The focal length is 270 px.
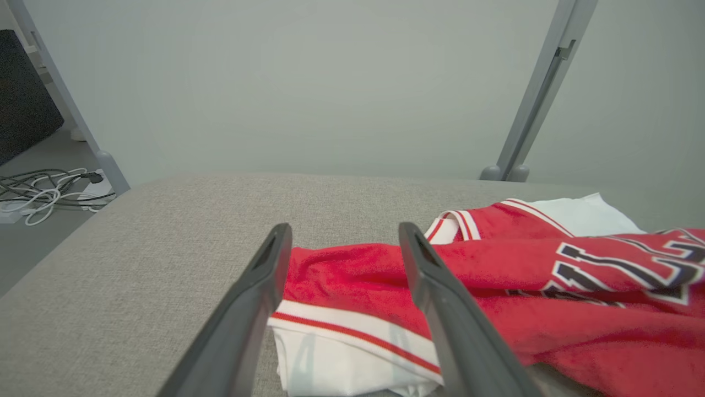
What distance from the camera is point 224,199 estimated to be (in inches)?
12.10

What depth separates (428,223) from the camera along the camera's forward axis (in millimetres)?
269

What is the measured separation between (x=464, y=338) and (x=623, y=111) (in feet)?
2.406

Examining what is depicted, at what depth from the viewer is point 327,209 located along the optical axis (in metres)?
0.288

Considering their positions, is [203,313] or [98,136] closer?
[203,313]

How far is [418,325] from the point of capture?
0.145 meters

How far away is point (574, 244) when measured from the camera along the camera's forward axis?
0.155 metres

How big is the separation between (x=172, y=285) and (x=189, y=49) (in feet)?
1.571

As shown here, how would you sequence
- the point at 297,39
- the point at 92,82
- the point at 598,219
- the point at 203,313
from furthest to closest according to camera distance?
the point at 92,82 > the point at 297,39 > the point at 598,219 > the point at 203,313

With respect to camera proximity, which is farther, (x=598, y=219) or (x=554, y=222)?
(x=598, y=219)

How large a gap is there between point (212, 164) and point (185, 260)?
48.4 cm

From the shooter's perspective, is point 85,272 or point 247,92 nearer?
point 85,272

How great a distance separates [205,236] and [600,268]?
0.954ft

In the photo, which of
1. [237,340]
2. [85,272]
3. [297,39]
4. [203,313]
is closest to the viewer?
[237,340]

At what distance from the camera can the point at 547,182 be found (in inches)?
25.71

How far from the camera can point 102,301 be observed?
20.1 centimetres

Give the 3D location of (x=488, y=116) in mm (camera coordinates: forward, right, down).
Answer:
(556, 279, -157)

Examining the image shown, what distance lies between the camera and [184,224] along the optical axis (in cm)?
27.3

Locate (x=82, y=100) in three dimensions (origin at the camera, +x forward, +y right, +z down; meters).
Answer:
(0.571, -0.594, -0.206)

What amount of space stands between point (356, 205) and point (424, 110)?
1.138ft

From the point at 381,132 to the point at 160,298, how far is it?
48.6cm

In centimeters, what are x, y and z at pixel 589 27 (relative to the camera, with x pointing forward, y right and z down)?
(45.3, 41.2, -29.0)

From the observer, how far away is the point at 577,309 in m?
0.131
